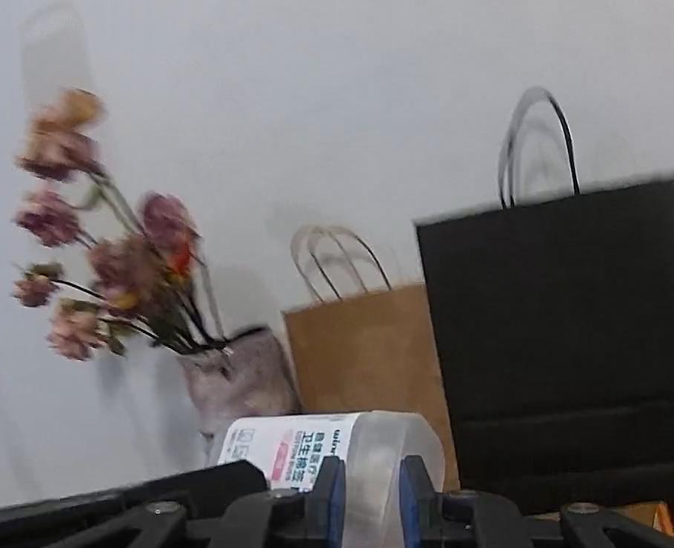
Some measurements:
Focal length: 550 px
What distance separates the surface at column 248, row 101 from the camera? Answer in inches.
27.7 inches
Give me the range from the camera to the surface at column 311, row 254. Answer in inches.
27.4 inches
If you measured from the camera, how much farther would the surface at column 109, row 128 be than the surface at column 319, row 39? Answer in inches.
6.9 inches
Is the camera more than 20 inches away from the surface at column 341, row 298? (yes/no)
yes
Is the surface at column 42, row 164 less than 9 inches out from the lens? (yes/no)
no
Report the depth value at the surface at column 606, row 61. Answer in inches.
20.1 inches
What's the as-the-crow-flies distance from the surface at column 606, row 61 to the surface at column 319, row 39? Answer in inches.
13.4 inches
